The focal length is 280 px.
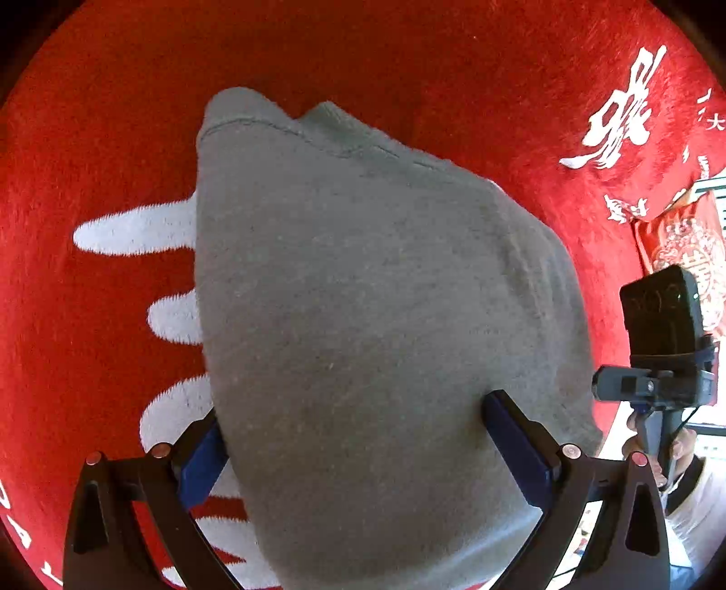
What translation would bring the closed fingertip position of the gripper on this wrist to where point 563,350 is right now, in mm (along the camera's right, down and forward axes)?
(131, -7, 19)

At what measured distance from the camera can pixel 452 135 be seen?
15.7cm

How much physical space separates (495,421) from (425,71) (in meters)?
0.169

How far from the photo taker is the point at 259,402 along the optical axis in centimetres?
8.2

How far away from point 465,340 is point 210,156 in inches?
5.41

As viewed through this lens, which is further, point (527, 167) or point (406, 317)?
point (527, 167)

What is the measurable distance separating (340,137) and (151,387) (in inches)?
5.92

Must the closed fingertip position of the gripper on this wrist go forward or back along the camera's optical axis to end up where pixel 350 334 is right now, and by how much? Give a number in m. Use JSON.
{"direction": "back", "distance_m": 0.031}

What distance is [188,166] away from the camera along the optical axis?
0.105 m

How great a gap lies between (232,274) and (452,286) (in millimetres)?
94

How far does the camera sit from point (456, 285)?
127 mm

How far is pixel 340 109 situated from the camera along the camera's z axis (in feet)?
0.393

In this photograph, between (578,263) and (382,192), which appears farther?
(578,263)

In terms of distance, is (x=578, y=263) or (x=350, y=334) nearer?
(x=350, y=334)

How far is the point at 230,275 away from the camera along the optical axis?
0.089 metres

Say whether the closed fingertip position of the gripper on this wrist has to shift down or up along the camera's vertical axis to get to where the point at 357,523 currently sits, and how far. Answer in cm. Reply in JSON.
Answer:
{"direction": "down", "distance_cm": 4.6}

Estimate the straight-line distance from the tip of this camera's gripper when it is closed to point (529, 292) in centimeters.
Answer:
10.7

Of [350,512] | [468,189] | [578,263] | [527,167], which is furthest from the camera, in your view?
[578,263]

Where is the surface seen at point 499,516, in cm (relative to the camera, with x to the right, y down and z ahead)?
(6.9, 10.7, 10.2)

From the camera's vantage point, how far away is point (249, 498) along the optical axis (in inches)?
2.89

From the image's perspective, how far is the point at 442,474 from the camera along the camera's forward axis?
10.1cm

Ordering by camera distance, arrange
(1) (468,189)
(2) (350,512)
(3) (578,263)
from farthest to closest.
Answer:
(3) (578,263), (1) (468,189), (2) (350,512)

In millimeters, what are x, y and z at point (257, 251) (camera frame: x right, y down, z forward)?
(-39, -21, 94)

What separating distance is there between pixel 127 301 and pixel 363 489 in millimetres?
128

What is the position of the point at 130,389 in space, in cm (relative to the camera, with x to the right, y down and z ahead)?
(-10.7, 3.7, 9.0)

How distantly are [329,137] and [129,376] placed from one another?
0.150 m

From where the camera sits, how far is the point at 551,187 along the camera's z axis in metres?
0.243
